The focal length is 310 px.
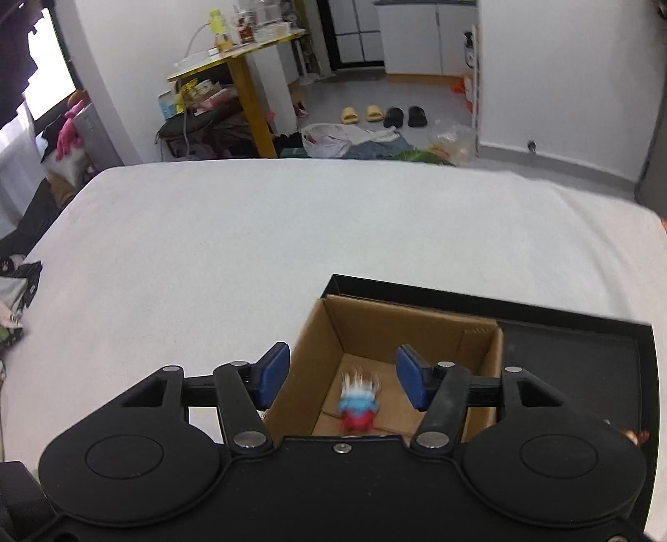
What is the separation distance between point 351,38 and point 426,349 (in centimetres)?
305.4

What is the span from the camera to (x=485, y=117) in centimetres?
115.3

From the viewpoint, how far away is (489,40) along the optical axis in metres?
0.872

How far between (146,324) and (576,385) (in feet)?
1.865

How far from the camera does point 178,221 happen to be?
0.565m

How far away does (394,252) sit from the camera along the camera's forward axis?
415 mm

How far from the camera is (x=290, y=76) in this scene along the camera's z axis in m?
2.307

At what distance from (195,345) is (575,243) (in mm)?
554

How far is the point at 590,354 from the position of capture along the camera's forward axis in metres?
0.263

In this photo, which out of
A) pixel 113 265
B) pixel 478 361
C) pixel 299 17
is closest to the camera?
pixel 478 361

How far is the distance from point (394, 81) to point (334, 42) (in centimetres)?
86.2

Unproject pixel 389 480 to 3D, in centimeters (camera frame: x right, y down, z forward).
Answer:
(0.8, 3.6, 4.7)

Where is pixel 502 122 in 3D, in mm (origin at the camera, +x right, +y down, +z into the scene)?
(710, -689, 1134)

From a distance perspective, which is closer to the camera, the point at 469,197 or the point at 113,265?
the point at 469,197

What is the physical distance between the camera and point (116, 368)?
0.360 m

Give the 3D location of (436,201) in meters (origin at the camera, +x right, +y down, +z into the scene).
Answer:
(0.148, -0.120, 0.468)

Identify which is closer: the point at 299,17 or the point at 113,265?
the point at 113,265

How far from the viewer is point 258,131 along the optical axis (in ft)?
3.770

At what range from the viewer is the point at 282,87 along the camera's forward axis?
59.70 inches

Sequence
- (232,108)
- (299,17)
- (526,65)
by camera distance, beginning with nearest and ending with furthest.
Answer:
(526,65)
(232,108)
(299,17)

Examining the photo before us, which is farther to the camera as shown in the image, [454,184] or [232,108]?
[232,108]

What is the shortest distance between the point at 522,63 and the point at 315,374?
1356mm

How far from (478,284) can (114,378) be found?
20.35 inches
